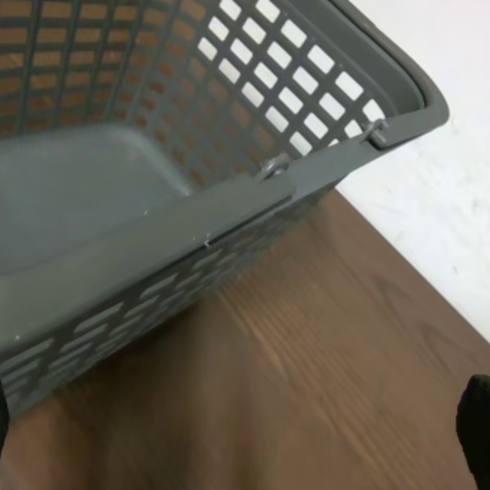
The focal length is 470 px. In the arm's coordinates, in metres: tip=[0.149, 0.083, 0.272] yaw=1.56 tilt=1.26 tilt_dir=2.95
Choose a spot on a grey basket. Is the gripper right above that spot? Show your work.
Grey basket: pixel (242, 66)
Going straight down, the gripper lands: below the image
Offset right in the image ≈ 0.062 m
Offset up in the image ≈ 0.383 m
Image right, in the arm's axes = (cos(yaw), sin(yaw)) = (cos(1.56), sin(1.56)) = (0.011, 1.000)
Image up, in the arm's axes = (-sin(yaw), cos(yaw)) = (-1.000, 0.011)
Move = offset right × image right + offset up × image up = 0.062 × (0.011, 1.000) + 0.383 × (-1.000, 0.011) = (-0.382, 0.066) m
Goal = tip + move = (0.149, 0.083) + (-0.382, 0.066) = (-0.233, 0.149) m
Length of the move = √((-0.382)² + 0.066²) = 0.388 m
Lined up (within 0.02 m)? 0.388 ≥ 0.02, so no
